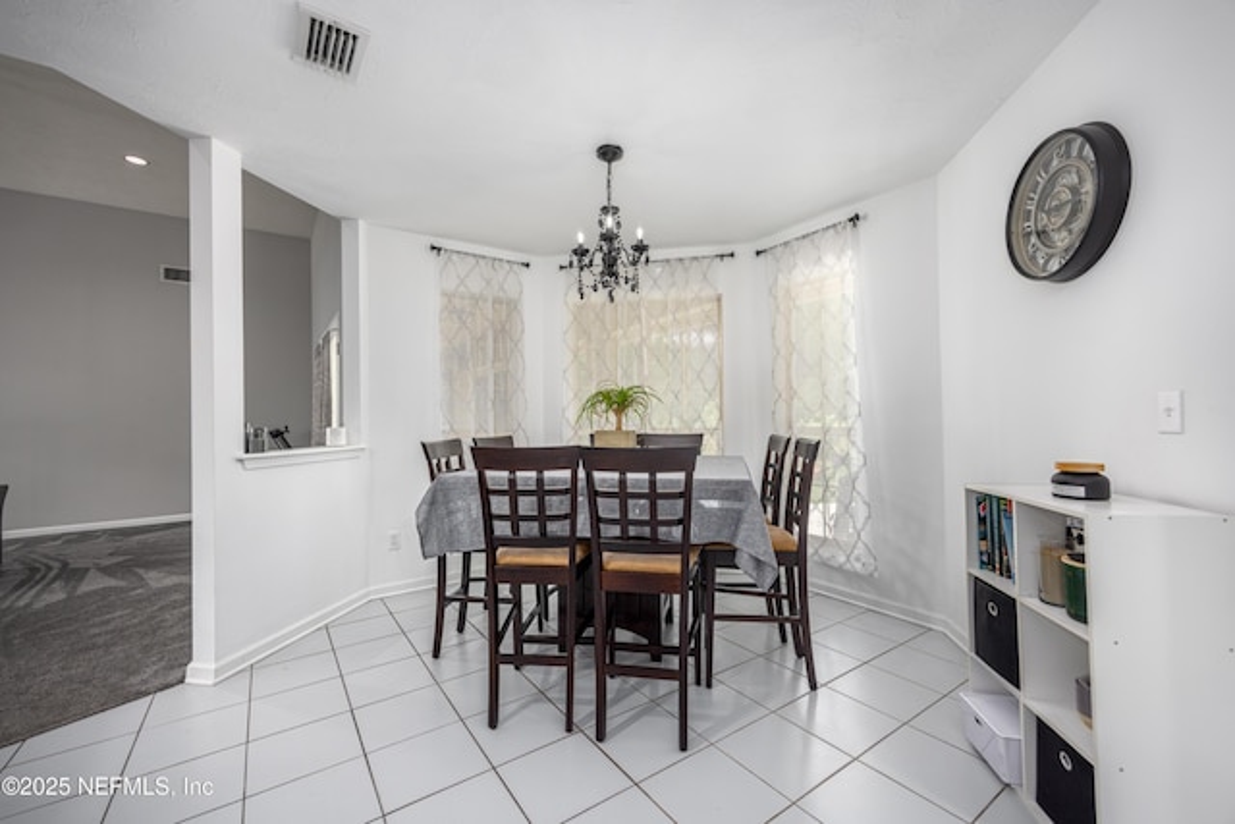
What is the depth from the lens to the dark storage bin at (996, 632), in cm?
164.5
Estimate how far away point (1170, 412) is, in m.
1.356
